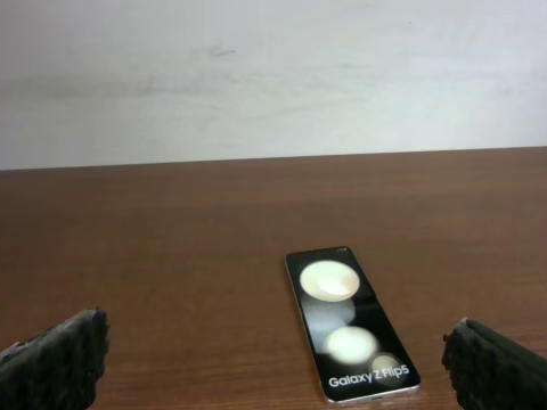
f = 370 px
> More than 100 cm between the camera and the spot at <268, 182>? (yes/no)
no
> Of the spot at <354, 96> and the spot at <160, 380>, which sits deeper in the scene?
spot at <354, 96>
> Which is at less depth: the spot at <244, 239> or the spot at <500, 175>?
spot at <244, 239>
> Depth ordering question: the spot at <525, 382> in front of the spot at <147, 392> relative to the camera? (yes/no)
yes
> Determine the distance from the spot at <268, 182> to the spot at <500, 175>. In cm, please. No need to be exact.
35
